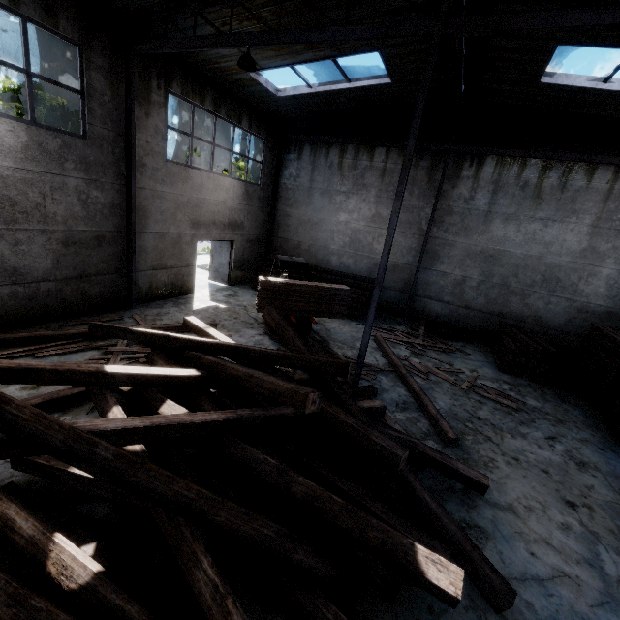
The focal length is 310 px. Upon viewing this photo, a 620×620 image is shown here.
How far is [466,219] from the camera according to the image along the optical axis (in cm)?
1278

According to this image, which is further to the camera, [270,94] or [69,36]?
[270,94]

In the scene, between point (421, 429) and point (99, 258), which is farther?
point (99, 258)

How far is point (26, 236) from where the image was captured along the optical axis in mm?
7465

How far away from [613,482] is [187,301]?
41.5 feet

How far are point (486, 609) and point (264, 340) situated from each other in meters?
7.43

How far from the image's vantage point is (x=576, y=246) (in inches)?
451

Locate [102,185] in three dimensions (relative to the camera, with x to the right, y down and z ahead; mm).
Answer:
(-5813, -3482, 8672)

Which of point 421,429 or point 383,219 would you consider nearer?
point 421,429

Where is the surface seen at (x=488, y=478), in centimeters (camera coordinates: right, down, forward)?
(291, 274, 505)

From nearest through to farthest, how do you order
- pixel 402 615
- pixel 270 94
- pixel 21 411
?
pixel 21 411 < pixel 402 615 < pixel 270 94

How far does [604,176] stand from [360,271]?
931 centimetres

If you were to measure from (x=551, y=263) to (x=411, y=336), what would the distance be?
598 centimetres

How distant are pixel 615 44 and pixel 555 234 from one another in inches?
252

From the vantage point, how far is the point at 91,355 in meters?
7.27

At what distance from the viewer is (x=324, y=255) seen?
1575 centimetres

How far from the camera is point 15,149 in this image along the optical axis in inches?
271

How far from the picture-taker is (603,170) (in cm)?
1075

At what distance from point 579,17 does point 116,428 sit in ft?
27.6

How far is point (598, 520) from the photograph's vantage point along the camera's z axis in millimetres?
5055

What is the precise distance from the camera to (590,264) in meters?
11.4

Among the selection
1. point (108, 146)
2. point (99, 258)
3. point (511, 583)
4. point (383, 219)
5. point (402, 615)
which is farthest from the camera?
point (383, 219)

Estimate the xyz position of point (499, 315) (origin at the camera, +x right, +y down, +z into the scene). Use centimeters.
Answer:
(792, 22, 1297)
